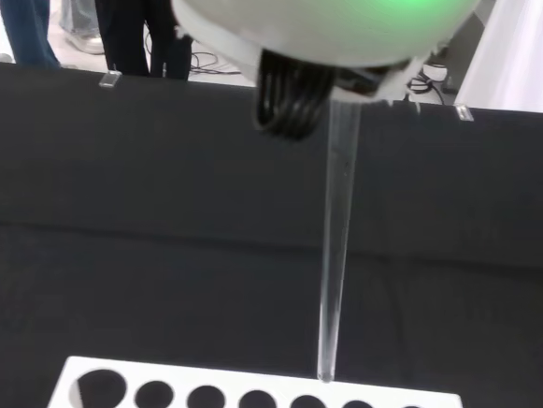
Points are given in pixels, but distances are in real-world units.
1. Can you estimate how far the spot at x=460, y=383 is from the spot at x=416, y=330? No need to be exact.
about 55 mm
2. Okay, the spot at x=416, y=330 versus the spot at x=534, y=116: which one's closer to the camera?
the spot at x=416, y=330
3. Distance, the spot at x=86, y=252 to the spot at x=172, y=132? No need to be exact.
about 224 mm
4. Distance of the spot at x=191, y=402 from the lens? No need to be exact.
about 322 mm
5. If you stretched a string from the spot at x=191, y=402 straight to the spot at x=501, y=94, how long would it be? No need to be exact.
about 1441 mm
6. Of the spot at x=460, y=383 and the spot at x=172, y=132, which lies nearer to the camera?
the spot at x=460, y=383
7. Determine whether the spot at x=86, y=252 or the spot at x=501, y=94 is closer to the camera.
the spot at x=86, y=252
